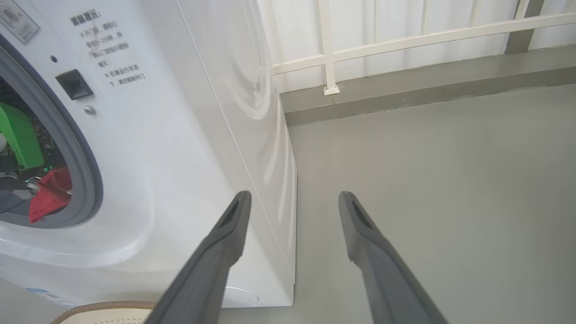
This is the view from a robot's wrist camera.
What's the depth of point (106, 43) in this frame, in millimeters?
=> 131 mm.
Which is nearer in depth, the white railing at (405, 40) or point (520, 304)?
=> Point (520, 304).
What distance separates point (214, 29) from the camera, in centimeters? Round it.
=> 21 cm.
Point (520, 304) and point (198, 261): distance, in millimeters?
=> 530 mm.
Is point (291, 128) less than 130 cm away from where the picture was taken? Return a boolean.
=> True
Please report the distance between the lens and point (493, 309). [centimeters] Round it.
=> 34 cm.
